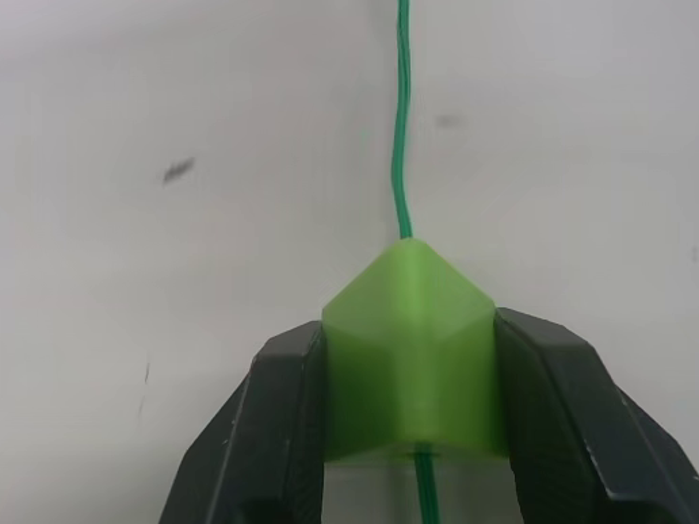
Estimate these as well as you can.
[INFO] point (608, 408) camera range: 0.063 m
[INFO] point (205, 448) distance from viewpoint: 0.066 m
[INFO] distance between point (450, 466) and point (445, 420): 0.018 m
[INFO] estimated depth of point (390, 85): 0.129 m
[INFO] line length point (608, 408) to point (205, 448): 0.050 m
[INFO] distance camera to point (445, 420): 0.073 m
